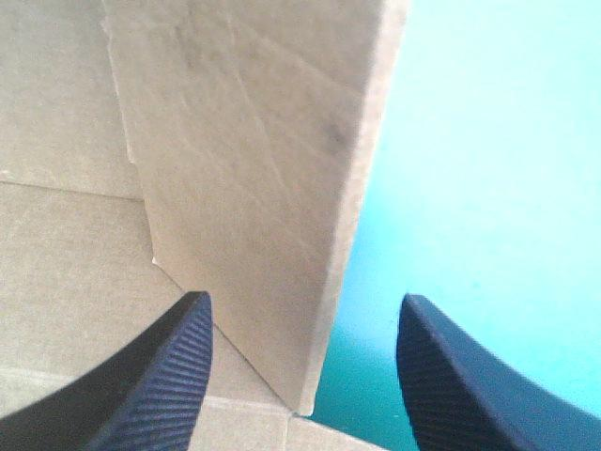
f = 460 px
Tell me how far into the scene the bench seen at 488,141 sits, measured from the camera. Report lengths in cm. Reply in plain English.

Measured from the camera, the bench seen at 488,141 is 23.9 cm away.

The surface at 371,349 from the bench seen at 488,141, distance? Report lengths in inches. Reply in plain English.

The surface at 371,349 and the bench seen at 488,141 are 4.9 in apart.

